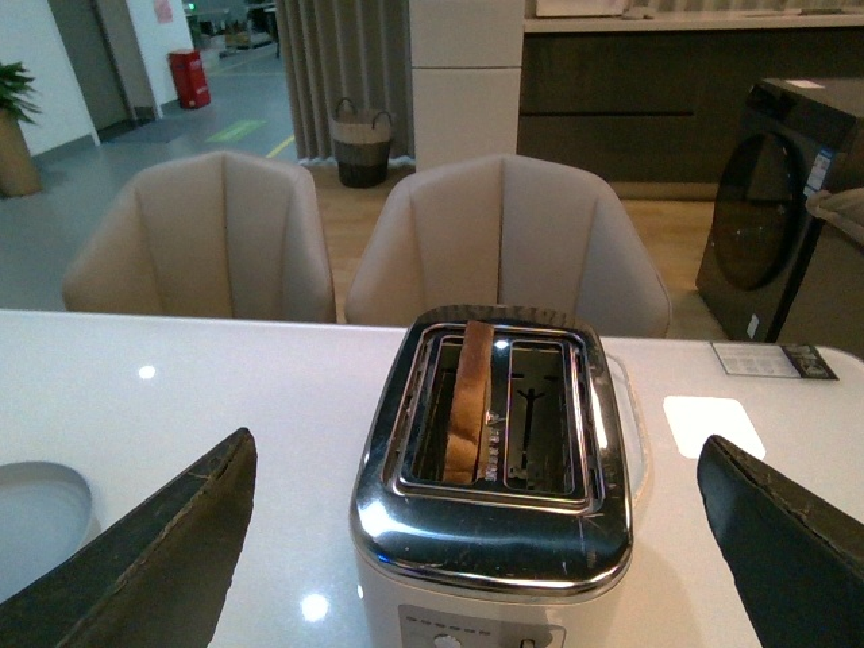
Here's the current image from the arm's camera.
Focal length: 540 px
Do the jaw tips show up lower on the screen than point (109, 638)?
No.
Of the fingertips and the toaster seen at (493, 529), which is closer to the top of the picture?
The fingertips.
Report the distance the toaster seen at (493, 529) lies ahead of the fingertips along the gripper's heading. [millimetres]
Around 106 millimetres.
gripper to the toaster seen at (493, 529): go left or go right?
Right.
